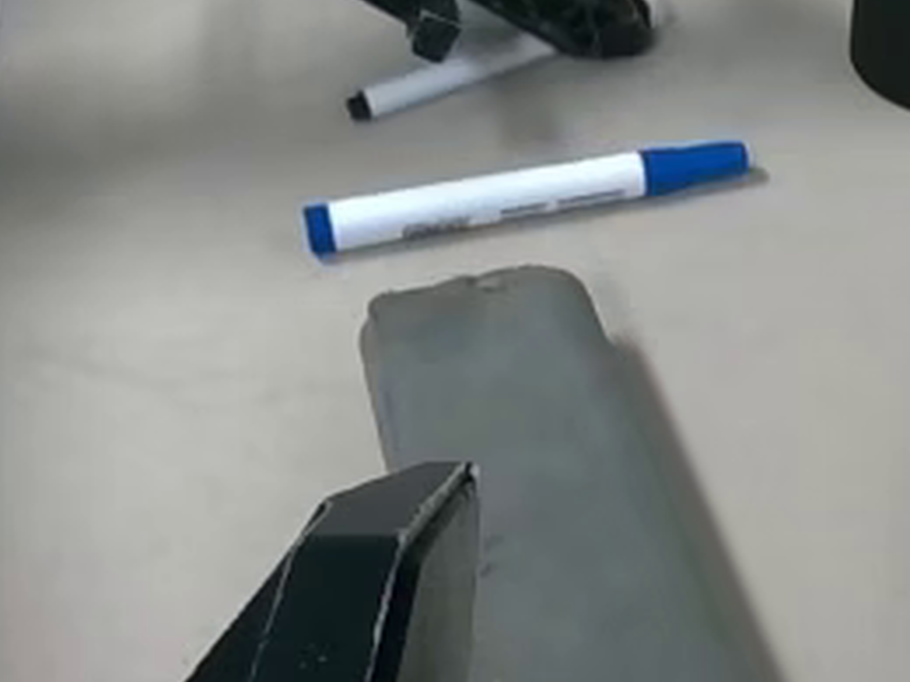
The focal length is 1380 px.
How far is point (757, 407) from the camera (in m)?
0.334
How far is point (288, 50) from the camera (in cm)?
44.2
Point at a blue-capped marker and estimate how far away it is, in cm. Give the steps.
Pixel: (470, 204)
Endpoints: (310, 232), (748, 159)
Size in pixels = √((748 - 310)² + (232 - 159)²) = 444 px
Physical size ≈ 12.3 cm
Distance = focal length · physical size / size in pixels = 1380 · 12.3 / 444 = 38.2 cm
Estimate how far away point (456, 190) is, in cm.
37.5
